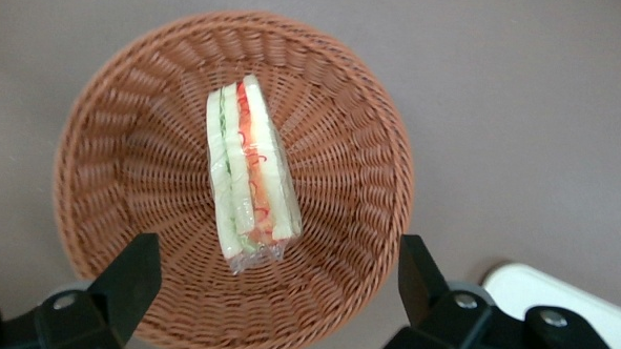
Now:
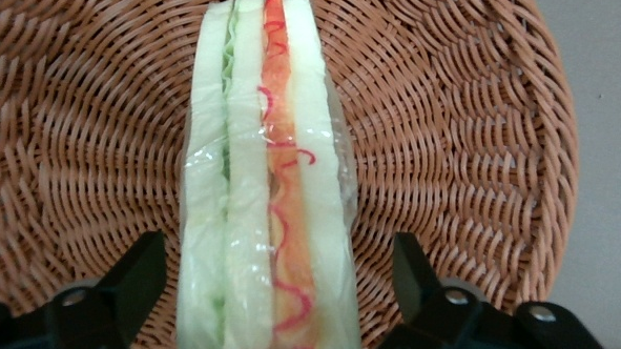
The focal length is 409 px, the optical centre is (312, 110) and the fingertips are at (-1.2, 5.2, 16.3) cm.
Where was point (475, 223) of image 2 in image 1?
[373, 187]
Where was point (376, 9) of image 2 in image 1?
[298, 80]
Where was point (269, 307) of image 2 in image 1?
[254, 217]
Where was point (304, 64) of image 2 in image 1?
[258, 118]
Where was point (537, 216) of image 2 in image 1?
[394, 174]
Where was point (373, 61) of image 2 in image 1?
[300, 108]
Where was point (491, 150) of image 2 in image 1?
[371, 145]
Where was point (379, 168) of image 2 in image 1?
[314, 165]
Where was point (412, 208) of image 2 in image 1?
[339, 185]
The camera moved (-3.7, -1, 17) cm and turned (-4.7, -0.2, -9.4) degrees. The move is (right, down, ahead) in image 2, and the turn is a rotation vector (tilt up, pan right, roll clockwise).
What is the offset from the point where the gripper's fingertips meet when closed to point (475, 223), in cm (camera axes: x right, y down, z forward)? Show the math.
In image 1: (373, 187)
Lens distortion: small
Corrected for the turn = (373, 187) rotated by (4.7, 0.2, 9.4) degrees = (363, 162)
Disparity in x = 363 − 475 = -112 px
Pixels from centre = 363 − 312 = 51 px
Depth = (focal length × move right − pixels from centre × move ahead) ÷ disparity = (409 × (-3.7) − 51 × 17) ÷ (-112) = (-1513.3 − 867) ÷ (-112) = -2380.3 ÷ (-112) = 21.3 cm
Right of the camera = (x − centre x) × depth ÷ focal length = (475 − 312) × 21.3 ÷ 409 = 8.5 cm
Down from the camera = (y − centre y) × depth ÷ focal length = (223 − 110) × 21.3 ÷ 409 = 5.9 cm
Offset = (right, down, depth) − fingertips = (8.5, 5.9, 21.3) − (-1.2, 5.2, 16.3) = (9.7, 0.7, 5.0) cm
Between the fingers? no
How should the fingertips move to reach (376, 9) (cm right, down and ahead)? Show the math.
In image 1: (298, 80)
Lens distortion: small
Corrected for the turn = (298, 80) rotated by (4.7, 0.2, 9.4) degrees = (307, 44)
Disparity in x = 307 − 376 = -69 px
Pixels from centre = 307 − 312 = -5 px
Depth = (focal length × move right − pixels from centre × move ahead) ÷ disparity = (409 × (-3.7) − (-5) × 17) ÷ (-69) = (-1513.3 − (-85)) ÷ (-69) = -1428.3 ÷ (-69) = 20.7 cm
Right of the camera = (x − centre x) × depth ÷ focal length = (376 − 312) × 20.7 ÷ 409 = 3.2 cm
Down from the camera = (y − centre y) × depth ÷ focal length = (9 − 110) × 20.7 ÷ 409 = -5.1 cm
Offset = (right, down, depth) − fingertips = (3.2, -5.1, 20.7) − (-1.2, 5.2, 16.3) = (4.4, -10.3, 4.4) cm
Between the fingers? no
